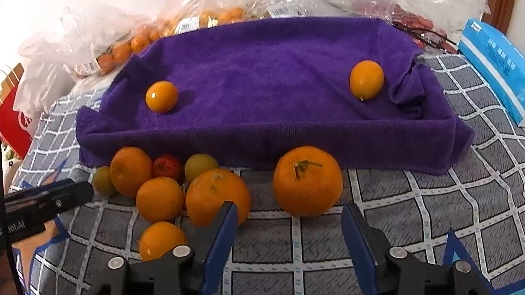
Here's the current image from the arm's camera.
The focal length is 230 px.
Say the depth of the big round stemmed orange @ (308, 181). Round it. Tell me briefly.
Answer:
The distance from the camera to the big round stemmed orange @ (308, 181) is 5 in.
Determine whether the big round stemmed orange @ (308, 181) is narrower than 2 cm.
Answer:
No.
